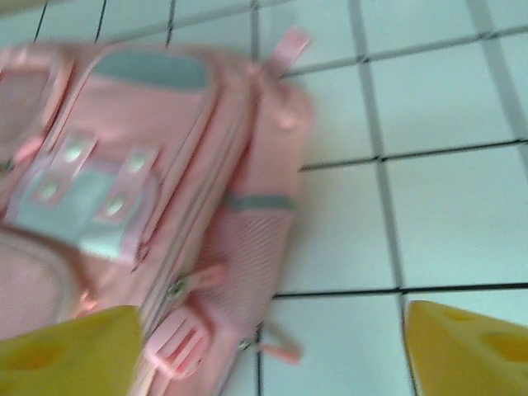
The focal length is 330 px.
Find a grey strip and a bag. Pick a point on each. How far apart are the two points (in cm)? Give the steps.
Grey strip: at (250, 202), depth ≈ 21.7 cm
Bag: at (151, 160), depth ≈ 22.6 cm
Gap in the image plane ≈ 7.5 cm
Depth gap = 22.6 − 21.7 = 0.9 cm
Distance = √(gap in the image plane² + depth gap²) = √(7.5² + 0.9²) = 7.6 cm
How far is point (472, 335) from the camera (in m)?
0.07
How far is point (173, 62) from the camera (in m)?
0.26
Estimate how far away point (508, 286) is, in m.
0.20
